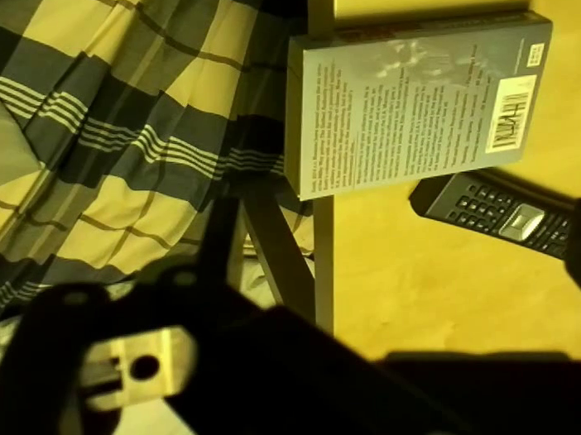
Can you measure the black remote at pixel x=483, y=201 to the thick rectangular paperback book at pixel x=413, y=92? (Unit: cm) 13.3 cm
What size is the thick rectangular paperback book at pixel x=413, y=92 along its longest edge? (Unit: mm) 176 mm
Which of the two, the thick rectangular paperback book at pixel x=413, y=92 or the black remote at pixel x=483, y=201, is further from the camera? the black remote
